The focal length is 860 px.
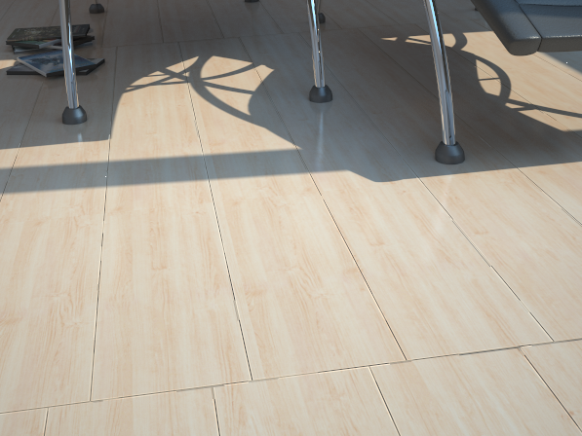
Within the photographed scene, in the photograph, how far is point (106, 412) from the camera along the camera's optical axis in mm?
1314

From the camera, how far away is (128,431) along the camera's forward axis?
50.0 inches

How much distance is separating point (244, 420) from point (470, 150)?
1.20m

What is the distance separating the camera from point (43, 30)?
3523 mm

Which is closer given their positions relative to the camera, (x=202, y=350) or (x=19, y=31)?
(x=202, y=350)

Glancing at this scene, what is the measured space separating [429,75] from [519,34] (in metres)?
0.99

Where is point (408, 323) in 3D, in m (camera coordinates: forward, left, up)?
(1.51, -0.20, -0.18)

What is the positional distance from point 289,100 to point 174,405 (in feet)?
5.04

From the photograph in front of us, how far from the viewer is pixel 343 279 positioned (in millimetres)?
1654

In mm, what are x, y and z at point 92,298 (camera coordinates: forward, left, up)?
(1624, 372, -150)

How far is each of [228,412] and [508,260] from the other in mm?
683

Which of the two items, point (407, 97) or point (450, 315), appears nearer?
point (450, 315)

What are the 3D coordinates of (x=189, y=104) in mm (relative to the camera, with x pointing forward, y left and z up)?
(2708, 320, 359)

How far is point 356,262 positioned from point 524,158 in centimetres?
70

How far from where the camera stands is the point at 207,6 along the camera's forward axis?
4169 millimetres

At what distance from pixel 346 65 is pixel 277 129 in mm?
714

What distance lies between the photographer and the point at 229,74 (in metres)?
3.01

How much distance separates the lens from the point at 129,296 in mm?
1626

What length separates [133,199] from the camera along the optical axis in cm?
204

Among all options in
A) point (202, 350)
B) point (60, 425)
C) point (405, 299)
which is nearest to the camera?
point (60, 425)

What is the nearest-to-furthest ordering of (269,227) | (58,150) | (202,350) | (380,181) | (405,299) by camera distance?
(202,350) → (405,299) → (269,227) → (380,181) → (58,150)

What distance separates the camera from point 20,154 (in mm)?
2349

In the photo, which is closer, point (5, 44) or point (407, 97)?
point (407, 97)
